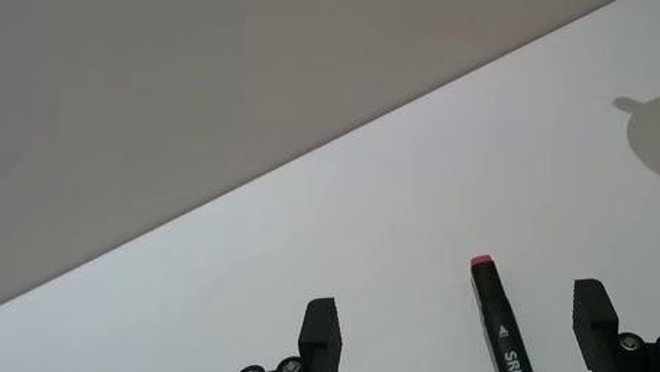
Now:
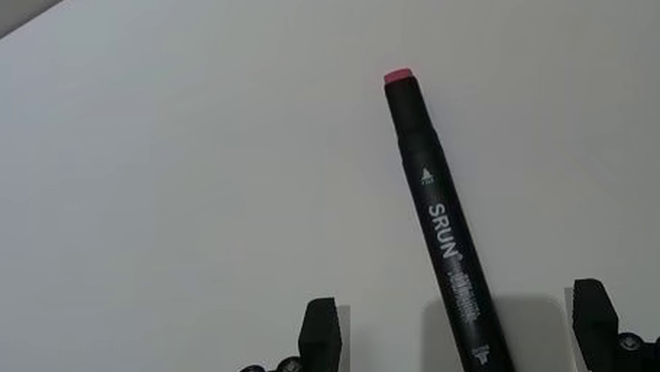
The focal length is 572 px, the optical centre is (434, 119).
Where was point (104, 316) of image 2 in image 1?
out of view
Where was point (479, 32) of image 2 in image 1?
[539, 235]
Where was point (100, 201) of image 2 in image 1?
[251, 338]
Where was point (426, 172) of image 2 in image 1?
[502, 328]
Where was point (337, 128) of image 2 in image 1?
[433, 297]
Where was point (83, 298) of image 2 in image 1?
out of view
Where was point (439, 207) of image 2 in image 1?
[512, 354]
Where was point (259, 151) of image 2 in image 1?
[374, 309]
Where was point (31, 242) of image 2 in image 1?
[196, 365]
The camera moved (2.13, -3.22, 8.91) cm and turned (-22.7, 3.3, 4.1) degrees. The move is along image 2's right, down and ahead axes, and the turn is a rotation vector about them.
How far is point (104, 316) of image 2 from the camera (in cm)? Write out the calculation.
In image 1: out of view, so can't triangulate
Estimated depth ~ 19.6 cm
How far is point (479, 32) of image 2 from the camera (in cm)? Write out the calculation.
In image 1: (539, 235)
Lens distortion: small
Without the rotation = (539, 235) rotated by (22.7, -3.3, -4.1) degrees = (505, -1)
Shift in y = -1 - 32 = -33 px
Pixels from centre = -1 - 119 = -120 px
Depth = (focal length * move down - pixels from centre * move ahead) / shift = (572 * (-3.22) - (-120) * 8.91) / (-33) = (-1841.84 - (-1069.2)) / (-33) = -772.64 / (-33) = 23.4 cm
